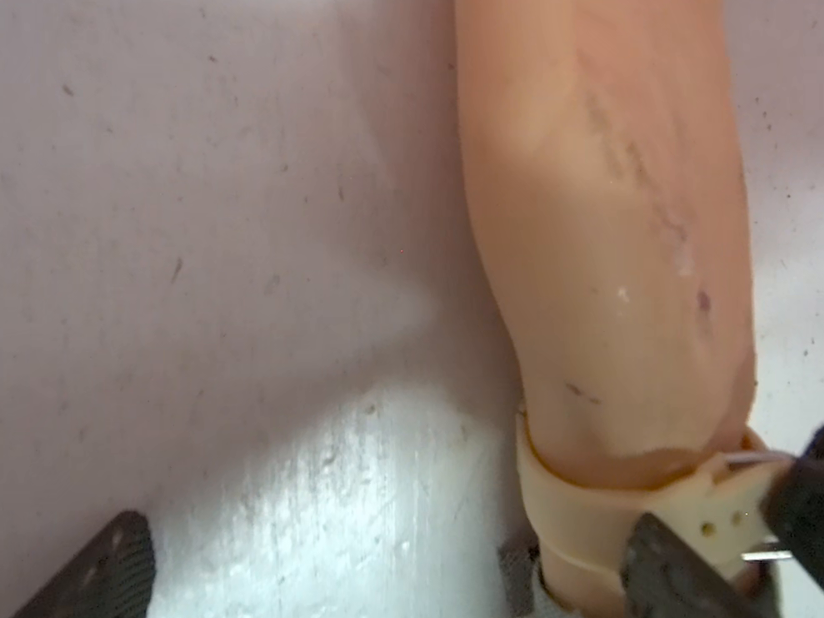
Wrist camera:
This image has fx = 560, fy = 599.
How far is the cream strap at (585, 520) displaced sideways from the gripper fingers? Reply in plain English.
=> The side-to-side move that centers the gripper on the cream strap at (585, 520) is 4.2 centimetres to the right.
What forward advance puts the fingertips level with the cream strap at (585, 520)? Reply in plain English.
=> Only counting the approach direction, the cream strap at (585, 520) is forward of the fingertip plane by 1.4 centimetres.
